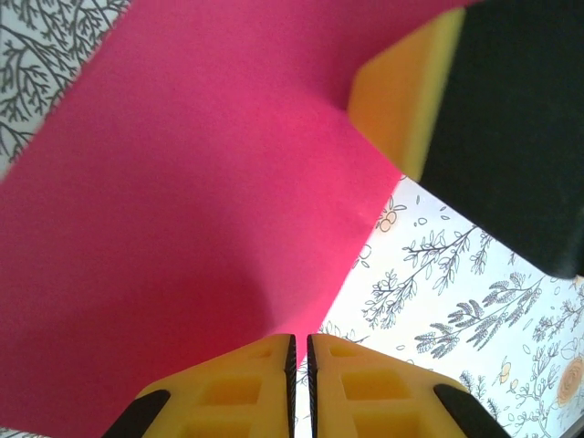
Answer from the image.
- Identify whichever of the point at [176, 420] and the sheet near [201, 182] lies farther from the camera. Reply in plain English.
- Between the point at [176, 420] and the sheet near [201, 182], the greater distance from the camera belongs to the sheet near [201, 182].
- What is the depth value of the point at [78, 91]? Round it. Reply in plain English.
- From the lens, the point at [78, 91] is about 8 cm away.
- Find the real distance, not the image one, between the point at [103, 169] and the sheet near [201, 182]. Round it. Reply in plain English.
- The direct distance between the point at [103, 169] and the sheet near [201, 182] works out to 2 cm.
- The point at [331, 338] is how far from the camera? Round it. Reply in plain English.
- Seen from the camera, the point at [331, 338] lies at a depth of 8 cm.
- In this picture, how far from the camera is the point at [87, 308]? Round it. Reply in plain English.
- The z-distance from the camera to the point at [87, 308] is 8 cm.
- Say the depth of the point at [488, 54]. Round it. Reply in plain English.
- The camera is separated from the point at [488, 54] by 7 cm.
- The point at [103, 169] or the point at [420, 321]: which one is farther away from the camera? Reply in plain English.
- Of the point at [103, 169] and the point at [420, 321], the one with the larger depth is the point at [420, 321].
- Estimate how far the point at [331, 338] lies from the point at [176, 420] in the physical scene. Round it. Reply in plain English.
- As the crow flies, the point at [176, 420] to the point at [331, 338] is 4 cm.
